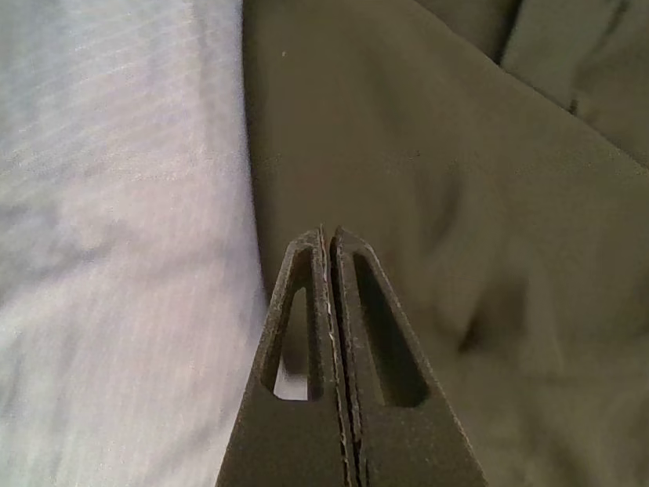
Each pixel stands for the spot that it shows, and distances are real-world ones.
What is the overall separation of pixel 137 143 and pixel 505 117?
0.220m

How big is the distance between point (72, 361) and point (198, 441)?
77 millimetres

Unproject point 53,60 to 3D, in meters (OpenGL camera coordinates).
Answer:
(-0.128, 0.086, -0.236)

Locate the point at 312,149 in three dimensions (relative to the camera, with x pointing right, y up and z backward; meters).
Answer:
(-0.007, 0.050, -0.276)

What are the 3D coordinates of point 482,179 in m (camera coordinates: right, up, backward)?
(0.095, 0.038, -0.324)

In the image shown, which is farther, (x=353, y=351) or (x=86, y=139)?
(x=86, y=139)

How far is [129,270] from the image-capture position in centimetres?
24.5

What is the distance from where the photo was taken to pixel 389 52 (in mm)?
291

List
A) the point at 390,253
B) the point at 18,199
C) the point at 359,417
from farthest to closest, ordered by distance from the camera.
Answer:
the point at 390,253
the point at 18,199
the point at 359,417

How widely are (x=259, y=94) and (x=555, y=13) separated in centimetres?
19.8

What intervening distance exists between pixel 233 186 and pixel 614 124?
0.902ft

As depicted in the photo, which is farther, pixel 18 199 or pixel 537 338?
pixel 537 338

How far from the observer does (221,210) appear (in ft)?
0.855

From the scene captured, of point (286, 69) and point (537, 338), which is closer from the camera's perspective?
point (286, 69)

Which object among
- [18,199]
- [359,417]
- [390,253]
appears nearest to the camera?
[359,417]

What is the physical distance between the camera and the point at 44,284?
0.768 ft

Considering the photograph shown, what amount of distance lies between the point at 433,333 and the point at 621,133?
204mm

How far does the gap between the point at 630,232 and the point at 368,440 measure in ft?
1.219

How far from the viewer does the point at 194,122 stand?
25.4 centimetres

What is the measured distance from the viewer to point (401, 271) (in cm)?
29.6

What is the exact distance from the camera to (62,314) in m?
0.237

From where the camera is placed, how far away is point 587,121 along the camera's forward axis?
0.362m

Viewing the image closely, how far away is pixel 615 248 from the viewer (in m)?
0.375
